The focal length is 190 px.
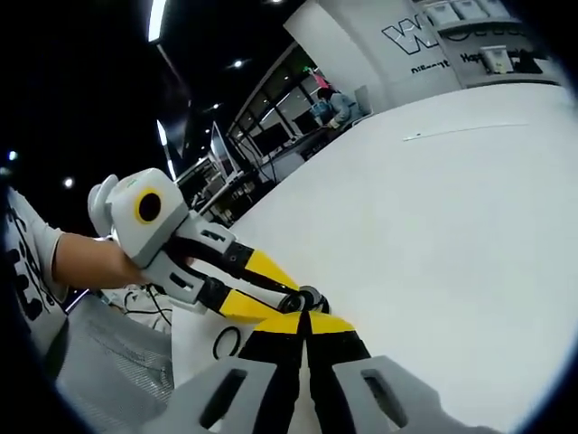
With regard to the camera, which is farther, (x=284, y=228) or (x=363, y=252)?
(x=284, y=228)

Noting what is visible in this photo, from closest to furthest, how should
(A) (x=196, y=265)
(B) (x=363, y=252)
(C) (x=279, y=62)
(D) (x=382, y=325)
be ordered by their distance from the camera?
(D) (x=382, y=325)
(B) (x=363, y=252)
(A) (x=196, y=265)
(C) (x=279, y=62)

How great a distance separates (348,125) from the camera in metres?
1.739

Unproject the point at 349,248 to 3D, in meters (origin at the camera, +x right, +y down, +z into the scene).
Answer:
(0.053, 0.026, 0.187)

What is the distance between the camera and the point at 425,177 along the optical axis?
196 millimetres

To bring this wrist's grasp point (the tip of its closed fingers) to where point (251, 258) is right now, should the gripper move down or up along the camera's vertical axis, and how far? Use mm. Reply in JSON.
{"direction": "up", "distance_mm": 33}

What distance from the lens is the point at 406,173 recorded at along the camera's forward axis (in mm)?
233

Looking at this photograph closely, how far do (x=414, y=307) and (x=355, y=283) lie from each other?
5.7 cm

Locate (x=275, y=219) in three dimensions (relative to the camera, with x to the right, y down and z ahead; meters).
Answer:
(-0.047, -0.006, 0.397)

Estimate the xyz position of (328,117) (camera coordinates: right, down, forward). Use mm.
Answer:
(373, -1281, 2064)

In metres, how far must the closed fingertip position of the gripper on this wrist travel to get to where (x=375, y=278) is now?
0.061

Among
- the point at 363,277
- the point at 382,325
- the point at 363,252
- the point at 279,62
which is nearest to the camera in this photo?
the point at 382,325

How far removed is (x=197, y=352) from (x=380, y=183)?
338mm

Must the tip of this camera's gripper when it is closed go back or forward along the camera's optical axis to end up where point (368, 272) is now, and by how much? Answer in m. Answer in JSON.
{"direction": "forward", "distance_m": 0.021}

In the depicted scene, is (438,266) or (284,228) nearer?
(438,266)

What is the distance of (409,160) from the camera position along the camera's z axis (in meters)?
0.256

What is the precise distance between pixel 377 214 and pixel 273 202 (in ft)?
1.165

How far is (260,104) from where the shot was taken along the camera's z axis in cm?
354.0

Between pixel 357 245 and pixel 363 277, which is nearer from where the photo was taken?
pixel 363 277

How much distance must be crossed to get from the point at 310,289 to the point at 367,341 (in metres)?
0.062

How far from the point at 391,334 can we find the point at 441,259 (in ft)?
0.213

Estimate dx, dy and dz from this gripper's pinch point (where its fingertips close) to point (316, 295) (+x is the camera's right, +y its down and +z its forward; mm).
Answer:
(11, -6, 14)

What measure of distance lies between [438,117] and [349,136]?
388 mm

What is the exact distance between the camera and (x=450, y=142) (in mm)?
217

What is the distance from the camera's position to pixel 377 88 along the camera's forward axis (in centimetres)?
157.2

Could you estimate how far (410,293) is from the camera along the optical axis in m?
0.107

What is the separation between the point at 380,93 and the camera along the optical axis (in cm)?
158.4
